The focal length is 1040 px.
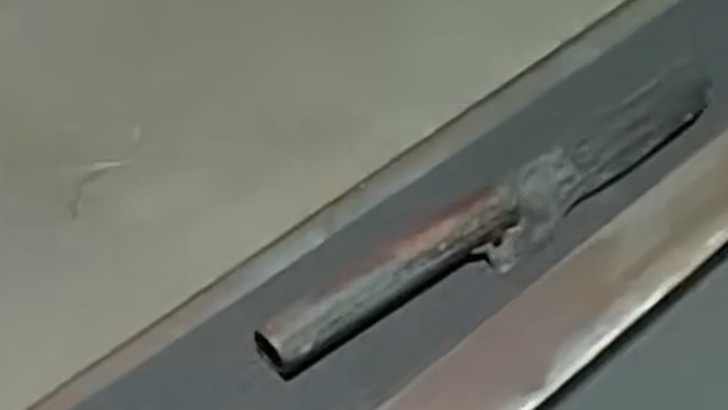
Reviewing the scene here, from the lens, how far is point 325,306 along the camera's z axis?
1.260ft

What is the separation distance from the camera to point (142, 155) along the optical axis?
1.592 m

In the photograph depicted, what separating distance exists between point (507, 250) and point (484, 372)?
69 mm

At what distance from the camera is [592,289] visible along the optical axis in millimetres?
401

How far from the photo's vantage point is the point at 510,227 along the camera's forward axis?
422 mm

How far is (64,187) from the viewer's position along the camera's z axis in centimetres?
164.0

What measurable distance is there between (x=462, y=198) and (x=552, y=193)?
39mm

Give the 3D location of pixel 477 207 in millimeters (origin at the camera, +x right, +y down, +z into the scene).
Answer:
(45, 1, 417)

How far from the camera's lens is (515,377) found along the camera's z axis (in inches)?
14.56

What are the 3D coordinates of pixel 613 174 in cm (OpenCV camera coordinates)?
(10.7, -1.3, 44.9)

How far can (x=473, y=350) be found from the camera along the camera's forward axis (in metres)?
0.375

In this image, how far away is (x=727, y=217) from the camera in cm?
43.3

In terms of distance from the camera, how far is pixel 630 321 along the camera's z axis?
0.401 metres

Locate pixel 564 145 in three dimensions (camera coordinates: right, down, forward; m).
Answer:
(0.085, -0.025, 0.442)
